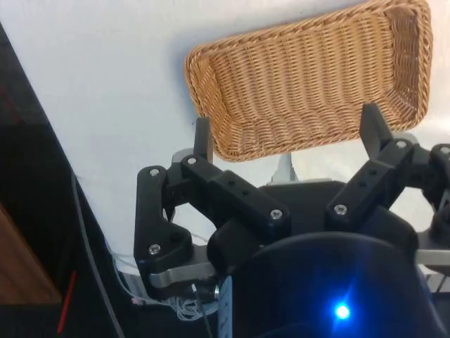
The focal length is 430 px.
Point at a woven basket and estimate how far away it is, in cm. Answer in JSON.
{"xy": [285, 88], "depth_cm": 60.5}
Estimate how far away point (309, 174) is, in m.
0.748
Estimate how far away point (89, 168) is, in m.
0.741
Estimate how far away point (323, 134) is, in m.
0.621
